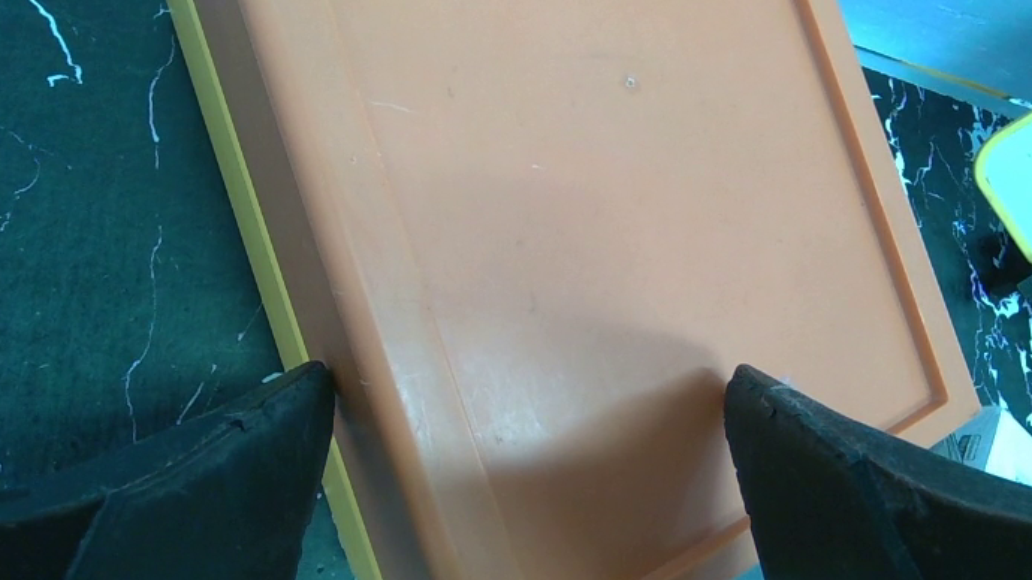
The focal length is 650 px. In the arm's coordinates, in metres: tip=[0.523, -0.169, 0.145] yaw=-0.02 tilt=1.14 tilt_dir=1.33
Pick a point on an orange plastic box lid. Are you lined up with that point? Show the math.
Orange plastic box lid: at (587, 210)
Where the gripper would land if lowered straight down: (526, 379)
Error right in the picture: about 0.005 m
Error up in the picture: about 0.035 m
Picture right, in the arm's axes = (cos(yaw), sin(yaw)) = (cos(-0.02), sin(-0.02)) = (1.000, -0.020)
Picture up, in the arm's axes = (-sin(yaw), cos(yaw)) = (0.020, 1.000)
Move = error right * picture right + error up * picture up = 0.005 * (1.000, -0.020) + 0.035 * (0.020, 1.000) = (0.006, 0.035) m
New position = tip + move = (0.523, -0.169) + (0.006, 0.035) = (0.529, -0.134) m
Distance to move = sqrt(0.006^2 + 0.035^2) = 0.036 m
Lined up (within 0.02 m)? 0.036 >= 0.02, so no
